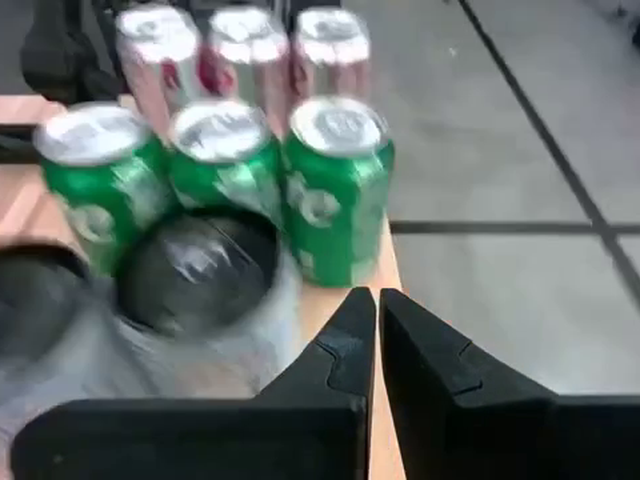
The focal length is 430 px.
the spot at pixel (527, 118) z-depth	7.3 feet
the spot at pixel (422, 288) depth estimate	4.9 feet
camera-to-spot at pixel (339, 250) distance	0.9 feet
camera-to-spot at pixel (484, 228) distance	5.5 feet
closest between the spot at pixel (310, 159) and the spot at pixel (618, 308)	The spot at pixel (310, 159)
